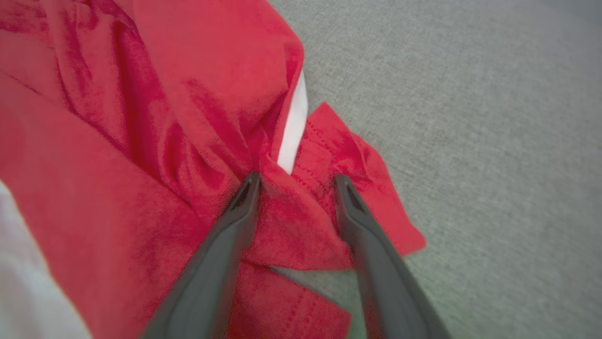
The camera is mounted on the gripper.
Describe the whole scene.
A rumpled red cloth with some white areas covers the left side and reaches into the middle of the view. Two dark gripper fingers come up from the bottom edge over the fabric. The rest of the view is a plain grey surface.
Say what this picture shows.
A gripper's two dark fingers are at a crumpled piece of red fabric with white parts, lying on a plain grey surface.
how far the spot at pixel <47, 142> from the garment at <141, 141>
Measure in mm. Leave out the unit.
41
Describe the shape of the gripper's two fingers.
Long, narrow and tapered
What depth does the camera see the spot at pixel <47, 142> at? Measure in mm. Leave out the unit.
100
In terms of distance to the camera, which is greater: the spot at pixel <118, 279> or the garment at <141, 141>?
garment at <141, 141>
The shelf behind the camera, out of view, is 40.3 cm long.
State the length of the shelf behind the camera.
The shelf behind the camera is 40.3 cm long.
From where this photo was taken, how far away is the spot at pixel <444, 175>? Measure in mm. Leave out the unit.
103
